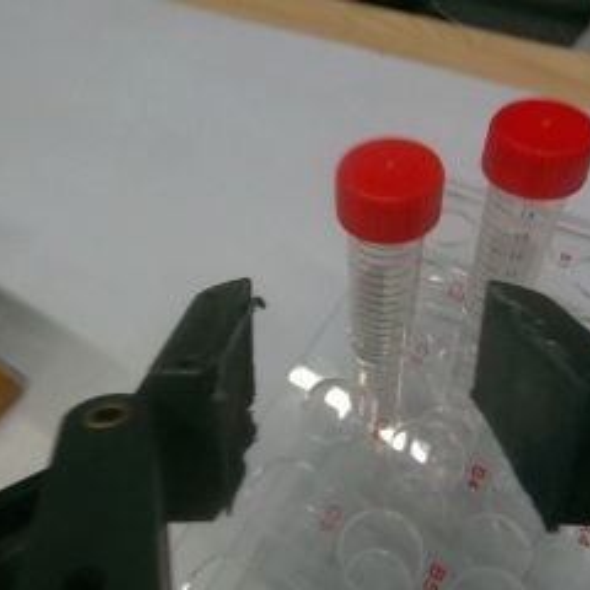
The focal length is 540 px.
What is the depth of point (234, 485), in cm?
8.3
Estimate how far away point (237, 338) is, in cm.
8.4
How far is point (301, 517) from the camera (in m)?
0.119
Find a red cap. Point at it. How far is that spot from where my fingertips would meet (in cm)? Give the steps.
Where the fingertips would meet: pixel (356, 325), depth ≈ 11.2 cm
Red cap: pixel (389, 170), depth ≈ 10.0 cm
Ahead = object depth − fingertip depth = 10.0 − 11.2 = -1.2 cm
Right of the fingertips ≈ 0.5 cm
Down from the fingertips ≈ -3.0 cm
Straight-line distance = √(ahead² + right² + down²) = √((-1.2)² + 0.5² + (-3.0)²) = 3.3 cm
